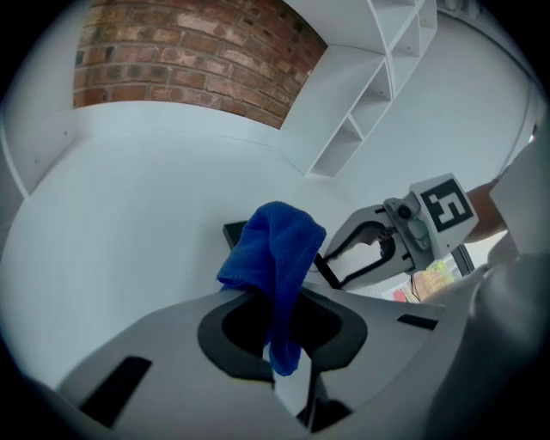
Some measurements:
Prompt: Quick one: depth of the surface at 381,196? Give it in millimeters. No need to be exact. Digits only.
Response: 552

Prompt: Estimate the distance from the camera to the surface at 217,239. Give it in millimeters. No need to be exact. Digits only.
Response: 142

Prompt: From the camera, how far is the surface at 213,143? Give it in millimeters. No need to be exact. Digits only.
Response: 310

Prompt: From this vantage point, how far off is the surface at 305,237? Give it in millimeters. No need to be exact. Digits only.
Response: 89

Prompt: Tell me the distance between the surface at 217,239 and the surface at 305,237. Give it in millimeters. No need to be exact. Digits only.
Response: 104

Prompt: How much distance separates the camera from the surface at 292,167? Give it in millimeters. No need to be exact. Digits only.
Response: 453

